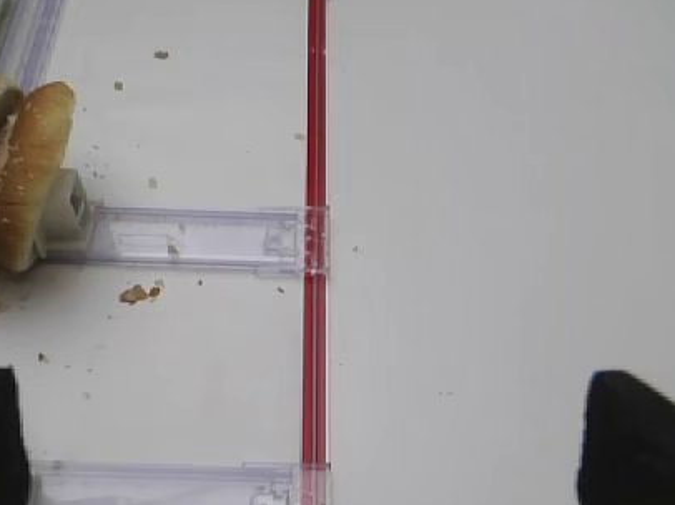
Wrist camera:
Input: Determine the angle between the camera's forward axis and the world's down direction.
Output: 34 degrees
